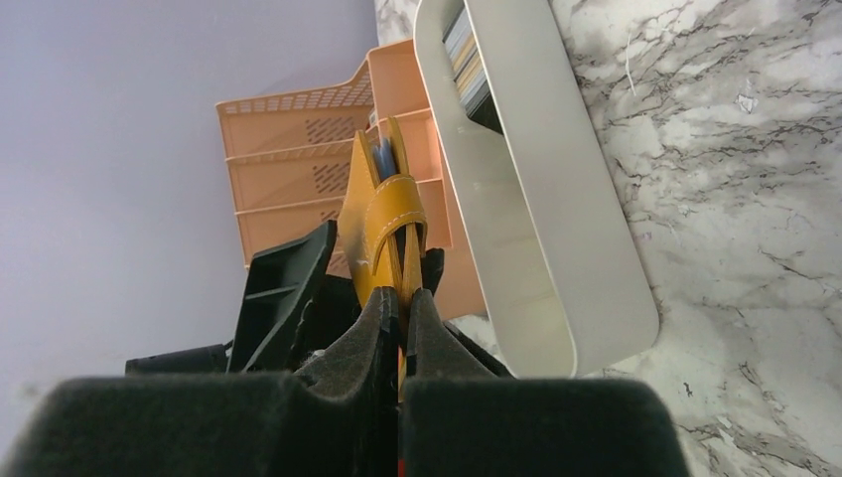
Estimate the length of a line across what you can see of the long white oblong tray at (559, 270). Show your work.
True size ≈ 12.2 cm
Edges: (457, 202), (601, 153)
Apparent size = √((601 - 457)² + (202 - 153)²) = 152 px
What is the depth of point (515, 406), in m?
0.03
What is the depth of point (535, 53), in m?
0.32
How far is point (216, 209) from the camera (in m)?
0.73
